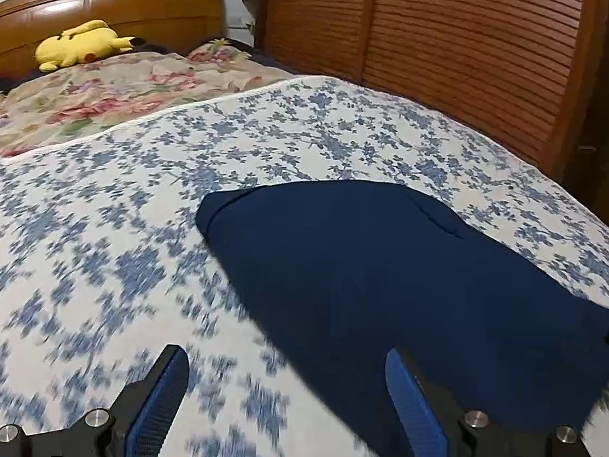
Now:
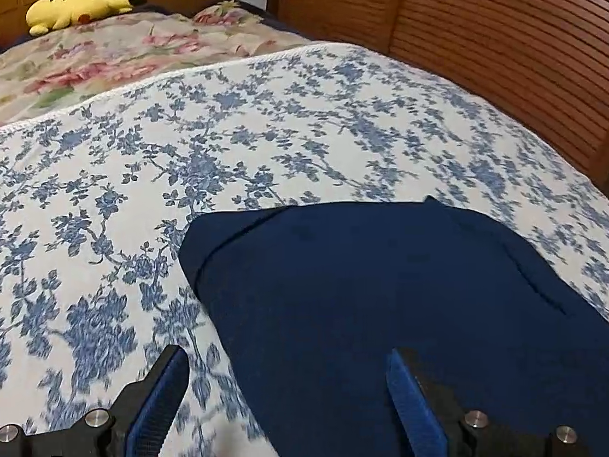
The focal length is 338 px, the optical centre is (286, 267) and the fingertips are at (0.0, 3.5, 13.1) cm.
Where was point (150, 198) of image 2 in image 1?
[170, 195]
